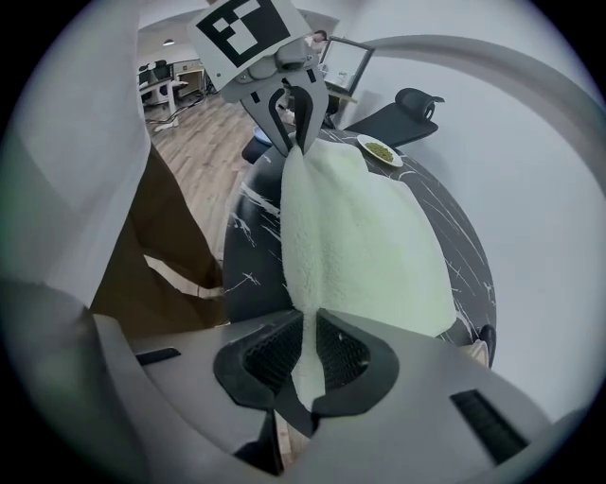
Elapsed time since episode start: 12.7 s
Q1. Depth of pixel x=253, y=170 from the viewer? Answer in centimetres. A rough figure will do. Use a full sentence.
A1. Relative to the camera, pixel x=253, y=170 sits at a depth of 19 cm.

Q2. How much greater is the camera distance to pixel x=394, y=261 than to pixel x=390, y=309? Answer in centimetres. A rough figure will do. Use a full sentence.
A2. The depth gap between pixel x=390, y=309 and the farther pixel x=394, y=261 is 2 cm.

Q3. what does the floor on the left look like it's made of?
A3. Wood or wood-look planks

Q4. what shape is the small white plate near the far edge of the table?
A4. Round

Q5. Of pixel x=388, y=141 and pixel x=319, y=109, which one is farther from the camera? Use a full sentence.
A5. Between pixel x=319, y=109 and pixel x=388, y=141, the greater distance from the camera belongs to pixel x=388, y=141.

Q6. Estimate the camera's range to the towel near x=360, y=237. Answer in centimetres. A rough figure will do. Use a full sentence.
A6. The distance from the camera to the towel near x=360, y=237 is 15 cm.

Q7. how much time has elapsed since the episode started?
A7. 12.7 s have elapsed since the episode started.

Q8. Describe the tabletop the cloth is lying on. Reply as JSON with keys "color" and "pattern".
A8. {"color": "black", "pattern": "white marble-like veins"}

